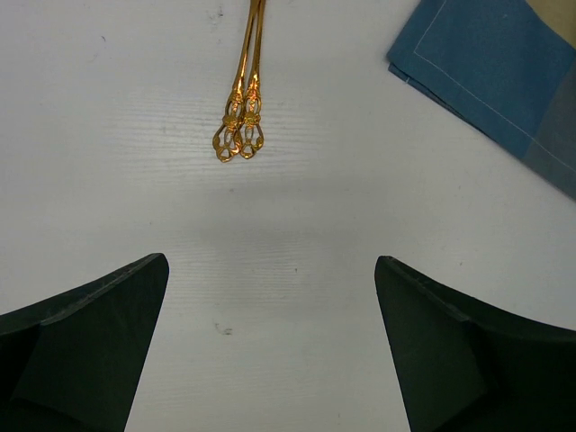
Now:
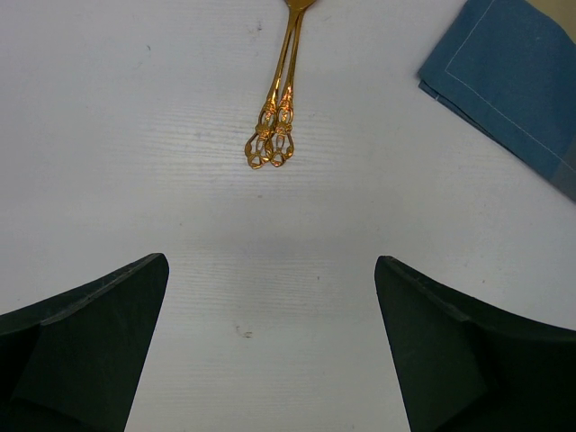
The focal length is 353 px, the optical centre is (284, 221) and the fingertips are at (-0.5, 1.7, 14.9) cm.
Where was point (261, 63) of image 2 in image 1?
[224, 51]
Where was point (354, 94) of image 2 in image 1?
[322, 80]
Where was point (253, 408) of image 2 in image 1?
[237, 405]
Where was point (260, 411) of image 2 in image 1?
[244, 408]
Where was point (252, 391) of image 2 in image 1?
[235, 388]
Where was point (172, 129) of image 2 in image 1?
[135, 124]
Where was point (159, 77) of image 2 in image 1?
[117, 70]
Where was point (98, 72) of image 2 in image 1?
[50, 66]
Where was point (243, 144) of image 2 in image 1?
[210, 137]
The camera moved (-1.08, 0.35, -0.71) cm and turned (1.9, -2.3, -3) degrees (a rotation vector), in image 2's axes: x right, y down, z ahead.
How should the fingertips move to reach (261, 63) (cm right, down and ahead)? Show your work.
Same point in image 1: (224, 51)
Lens distortion: small
Without the rotation = (224, 51) rotated by (-1.9, 2.3, 3) degrees = (248, 64)
Disparity in x = 248 - 261 = -13 px
Pixels from centre = 248 - 284 = -36 px
Depth = (focal length * move right - pixels from centre * move ahead) / disparity = (353 * (-1.08) - (-36) * (-0.71)) / (-13) = (-381.24 - 25.56) / (-13) = -406.8 / (-13) = 31.3 cm
Right of the camera = (x - centre x) * depth / focal length = (261 - 284) * 31.3 / 353 = -2.0 cm
Down from the camera = (y - centre y) * depth / focal length = (63 - 221) * 31.3 / 353 = -14.0 cm
From the fingertips = (right, down, depth) - fingertips = (-2.0, -14.0, 31.3) - (-0.5, 1.7, 14.9) = (-1.5, -15.7, 16.4) cm
Is that point where the fingertips would close? no
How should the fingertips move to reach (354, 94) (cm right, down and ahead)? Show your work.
Same point in image 1: (322, 80)
Lens distortion: small
Without the rotation = (322, 80) rotated by (-1.9, 2.3, 3) degrees = (343, 95)
Disparity in x = 343 - 354 = -11 px
Pixels from centre = 343 - 284 = 59 px
Depth = (focal length * move right - pixels from centre * move ahead) / disparity = (353 * (-1.08) - 59 * (-0.71)) / (-11) = (-381.24 - (-41.89)) / (-11) = -339.35 / (-11) = 30.9 cm
Right of the camera = (x - centre x) * depth / focal length = (354 - 284) * 30.9 / 353 = 6.1 cm
Down from the camera = (y - centre y) * depth / focal length = (94 - 221) * 30.9 / 353 = -11.1 cm
From the fingertips = (right, down, depth) - fingertips = (6.1, -11.1, 30.9) - (-0.5, 1.7, 14.9) = (6.6, -12.8, 16.0) cm
Is that point where the fingertips would close? no
